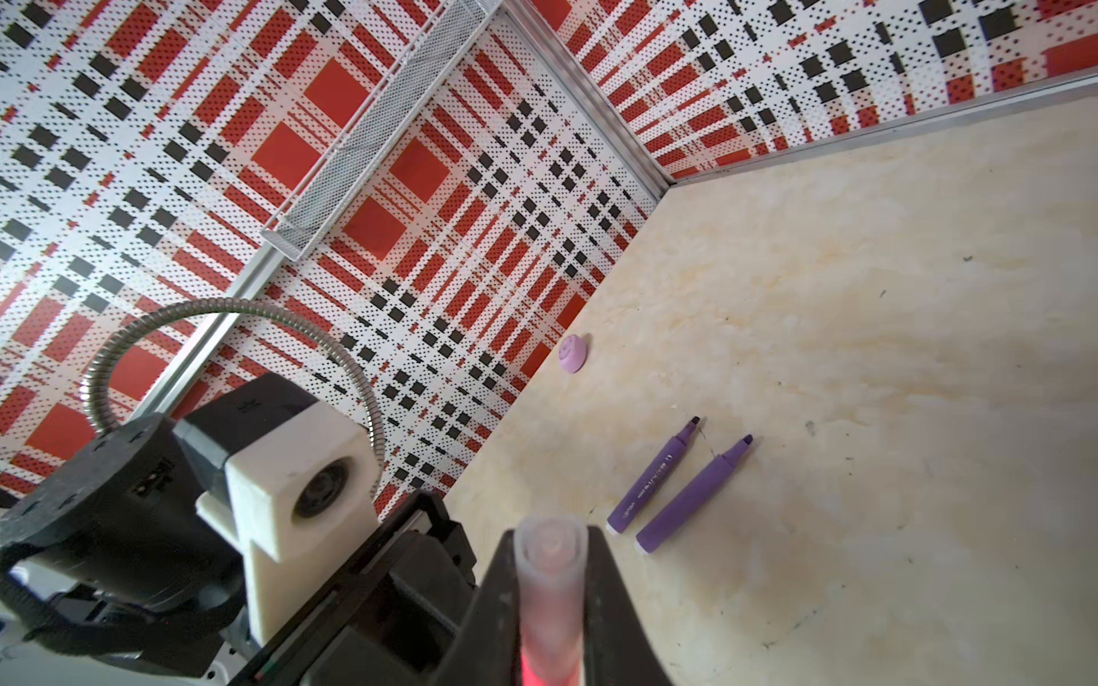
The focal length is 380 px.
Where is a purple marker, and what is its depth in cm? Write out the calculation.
Location: (718, 470)
Edge pixels: (642, 547), (752, 438)
Apparent size = √((752 - 642)² + (547 - 438)²) = 155 px
True size ≈ 11.7 cm
Depth = focal length · true size / apparent size = 380 · 11.7 / 155 = 28.7 cm
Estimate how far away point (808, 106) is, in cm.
46.3
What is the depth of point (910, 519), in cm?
20.6
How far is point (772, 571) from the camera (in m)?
0.239
